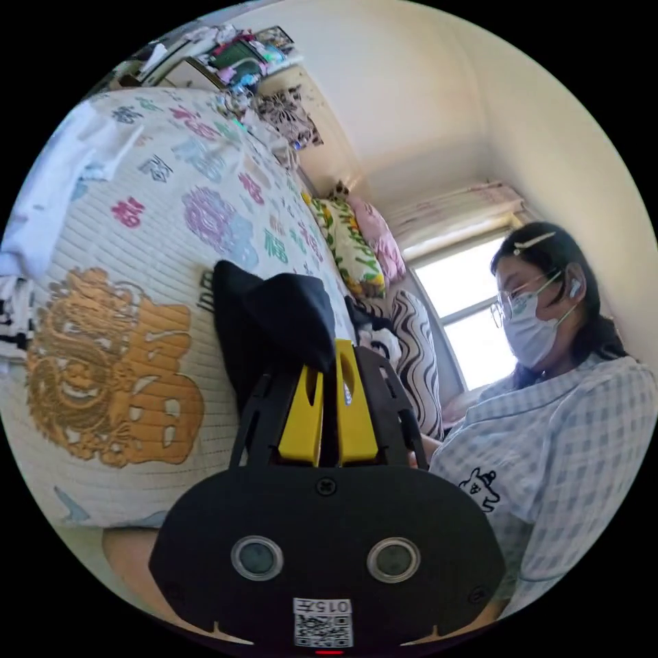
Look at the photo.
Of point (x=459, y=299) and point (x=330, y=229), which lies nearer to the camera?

It's point (x=330, y=229).

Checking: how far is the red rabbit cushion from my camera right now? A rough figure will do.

I don't see a red rabbit cushion.

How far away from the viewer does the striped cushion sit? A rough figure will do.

I'd say 4 feet.

